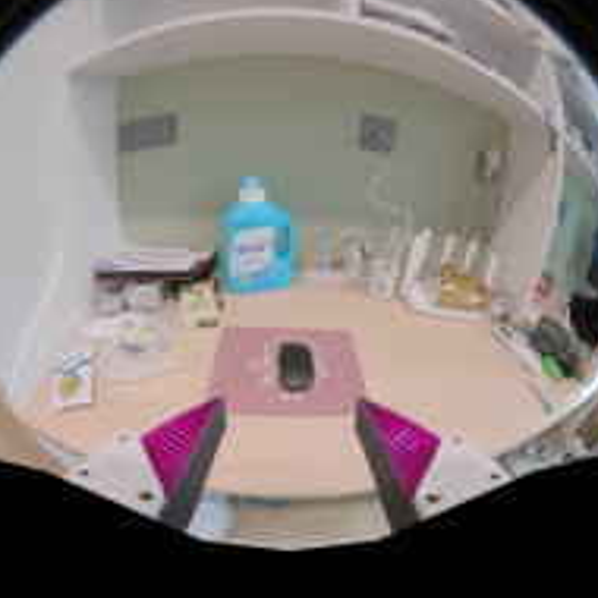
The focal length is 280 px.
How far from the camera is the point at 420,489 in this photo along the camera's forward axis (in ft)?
0.22

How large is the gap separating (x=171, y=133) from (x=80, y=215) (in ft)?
1.00

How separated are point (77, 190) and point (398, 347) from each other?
2.609ft

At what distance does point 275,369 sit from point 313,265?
1.236 ft

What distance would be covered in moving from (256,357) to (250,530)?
0.80 metres

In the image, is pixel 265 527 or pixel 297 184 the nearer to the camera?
pixel 297 184

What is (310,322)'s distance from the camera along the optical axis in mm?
589

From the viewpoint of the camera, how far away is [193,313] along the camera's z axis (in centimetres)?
53.2

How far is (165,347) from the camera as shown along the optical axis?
480 millimetres

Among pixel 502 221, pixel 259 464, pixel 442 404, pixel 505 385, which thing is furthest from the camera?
pixel 502 221

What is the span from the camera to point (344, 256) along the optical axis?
0.76 meters

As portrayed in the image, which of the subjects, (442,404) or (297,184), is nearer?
(442,404)

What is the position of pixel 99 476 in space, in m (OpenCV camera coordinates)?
(-0.068, 0.062, 0.059)

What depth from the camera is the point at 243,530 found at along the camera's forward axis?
2.378ft

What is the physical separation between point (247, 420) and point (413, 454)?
0.33 meters

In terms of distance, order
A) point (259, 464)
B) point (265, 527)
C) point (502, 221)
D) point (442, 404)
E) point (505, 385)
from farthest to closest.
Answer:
point (265, 527), point (502, 221), point (505, 385), point (442, 404), point (259, 464)

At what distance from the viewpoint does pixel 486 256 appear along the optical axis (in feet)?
2.52

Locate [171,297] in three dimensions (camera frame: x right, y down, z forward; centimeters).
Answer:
(-30.4, -0.4, 61.0)

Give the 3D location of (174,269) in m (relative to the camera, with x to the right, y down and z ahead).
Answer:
(-0.276, -0.067, 0.569)

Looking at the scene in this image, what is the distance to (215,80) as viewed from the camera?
0.49 metres

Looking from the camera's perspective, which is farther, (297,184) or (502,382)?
(297,184)

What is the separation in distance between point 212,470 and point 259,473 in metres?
0.06

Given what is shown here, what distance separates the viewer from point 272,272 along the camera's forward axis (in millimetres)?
657
